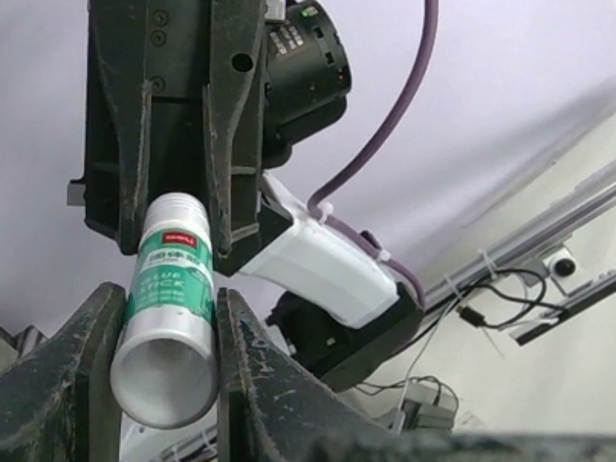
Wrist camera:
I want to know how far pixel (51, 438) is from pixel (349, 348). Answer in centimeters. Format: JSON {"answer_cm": 51.4}
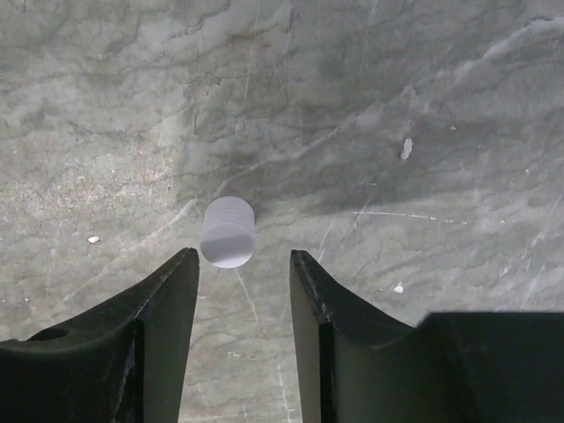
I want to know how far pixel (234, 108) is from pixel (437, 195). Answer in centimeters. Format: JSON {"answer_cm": 8.8}
